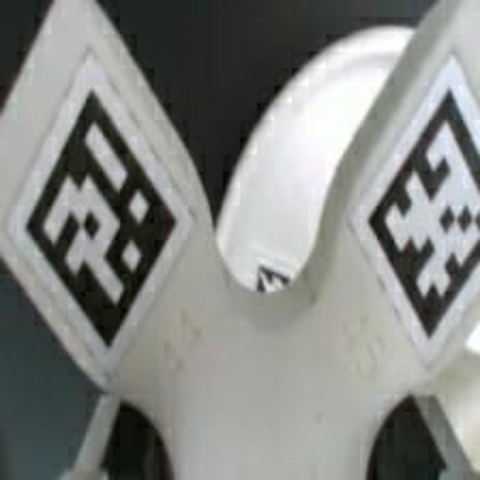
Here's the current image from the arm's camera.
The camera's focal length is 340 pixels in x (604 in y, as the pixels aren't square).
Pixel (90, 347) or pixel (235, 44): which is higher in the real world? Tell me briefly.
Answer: Pixel (90, 347) is higher.
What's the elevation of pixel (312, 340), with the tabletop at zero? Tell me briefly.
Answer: It's 13.1 cm up.
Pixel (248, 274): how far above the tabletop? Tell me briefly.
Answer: Its height is 0.0 cm.
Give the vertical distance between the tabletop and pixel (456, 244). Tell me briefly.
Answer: It's 13.6 cm up.
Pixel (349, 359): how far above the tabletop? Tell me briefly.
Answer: It's 13.1 cm up.
